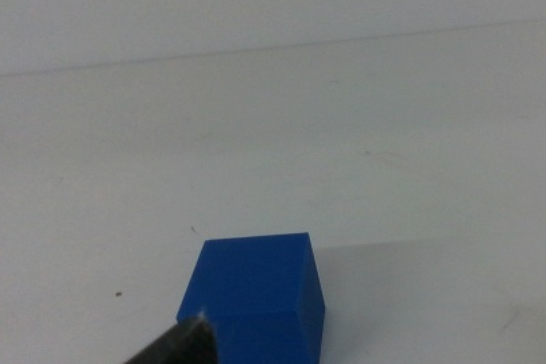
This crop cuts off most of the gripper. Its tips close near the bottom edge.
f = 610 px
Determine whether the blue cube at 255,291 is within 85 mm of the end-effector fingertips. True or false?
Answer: False
